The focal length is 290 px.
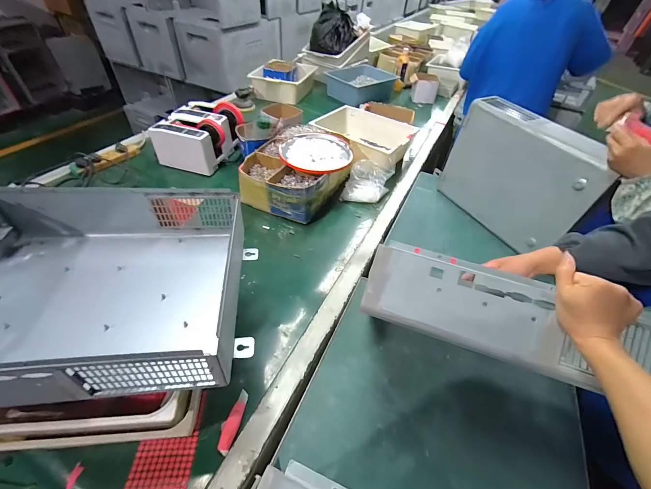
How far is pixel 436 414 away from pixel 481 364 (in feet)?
0.52

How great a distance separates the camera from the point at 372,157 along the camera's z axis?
1.03 metres

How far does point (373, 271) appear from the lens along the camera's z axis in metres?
0.42

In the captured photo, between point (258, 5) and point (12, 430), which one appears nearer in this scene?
point (12, 430)

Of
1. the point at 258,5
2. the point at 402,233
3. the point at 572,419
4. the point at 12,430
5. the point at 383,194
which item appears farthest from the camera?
the point at 258,5

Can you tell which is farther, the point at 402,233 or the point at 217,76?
the point at 217,76

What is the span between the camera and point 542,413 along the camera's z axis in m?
0.57

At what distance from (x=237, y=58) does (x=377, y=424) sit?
1.68m

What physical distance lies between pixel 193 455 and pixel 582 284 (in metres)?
0.63

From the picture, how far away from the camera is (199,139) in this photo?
0.93 meters

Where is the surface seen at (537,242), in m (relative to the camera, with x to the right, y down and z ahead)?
(0.588, -0.006, 0.816)

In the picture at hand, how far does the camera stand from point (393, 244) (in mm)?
428

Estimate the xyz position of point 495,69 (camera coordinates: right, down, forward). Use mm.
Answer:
(694, -716, 1202)

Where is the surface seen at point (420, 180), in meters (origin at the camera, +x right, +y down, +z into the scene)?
(0.360, -0.244, 1.116)

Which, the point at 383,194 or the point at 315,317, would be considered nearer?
the point at 315,317

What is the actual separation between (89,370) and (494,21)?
5.160ft

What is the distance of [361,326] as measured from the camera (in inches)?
25.87

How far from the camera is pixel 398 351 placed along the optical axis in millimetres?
636

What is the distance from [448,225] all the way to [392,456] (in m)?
0.64

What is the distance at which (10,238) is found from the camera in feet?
1.70

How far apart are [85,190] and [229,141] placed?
0.64 meters

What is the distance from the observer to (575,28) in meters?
1.03

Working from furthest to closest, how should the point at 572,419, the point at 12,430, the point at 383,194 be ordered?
the point at 383,194
the point at 572,419
the point at 12,430
